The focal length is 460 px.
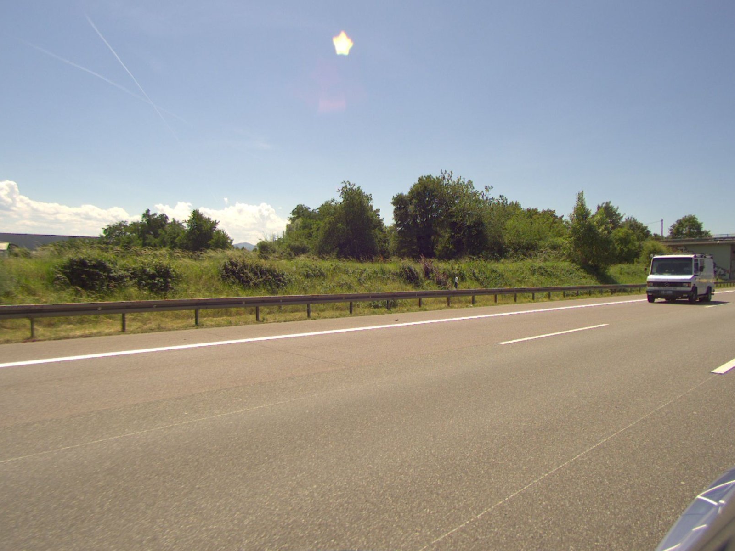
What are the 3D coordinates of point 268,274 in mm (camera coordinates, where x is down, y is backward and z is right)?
(-33, -18256, -4022)

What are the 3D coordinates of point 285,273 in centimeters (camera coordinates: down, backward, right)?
(-7, -1893, -341)

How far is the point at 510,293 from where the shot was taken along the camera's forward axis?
28643 mm

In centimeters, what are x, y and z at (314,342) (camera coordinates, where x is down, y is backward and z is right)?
(137, -962, -111)

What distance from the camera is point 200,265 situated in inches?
676

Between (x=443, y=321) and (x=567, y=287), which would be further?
(x=567, y=287)

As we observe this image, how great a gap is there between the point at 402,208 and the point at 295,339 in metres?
51.6

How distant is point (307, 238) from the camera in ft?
230

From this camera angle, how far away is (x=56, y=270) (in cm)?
1376

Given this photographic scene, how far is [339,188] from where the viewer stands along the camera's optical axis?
63760 millimetres

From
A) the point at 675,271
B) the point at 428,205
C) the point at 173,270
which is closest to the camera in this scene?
the point at 173,270

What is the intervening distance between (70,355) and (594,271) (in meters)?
41.1

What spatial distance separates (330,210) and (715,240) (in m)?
64.3

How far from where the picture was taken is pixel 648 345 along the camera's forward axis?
9.51 metres

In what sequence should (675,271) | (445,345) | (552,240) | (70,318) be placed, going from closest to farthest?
(445,345)
(70,318)
(675,271)
(552,240)

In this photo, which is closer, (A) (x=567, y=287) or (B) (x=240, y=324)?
(B) (x=240, y=324)

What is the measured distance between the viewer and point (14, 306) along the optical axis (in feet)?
39.6

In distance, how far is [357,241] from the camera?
224 ft

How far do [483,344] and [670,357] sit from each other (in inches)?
125

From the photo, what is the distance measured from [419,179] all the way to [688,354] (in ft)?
183

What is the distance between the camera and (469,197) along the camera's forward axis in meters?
55.4

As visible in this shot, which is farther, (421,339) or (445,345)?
(421,339)

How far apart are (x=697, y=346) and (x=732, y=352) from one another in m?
0.79
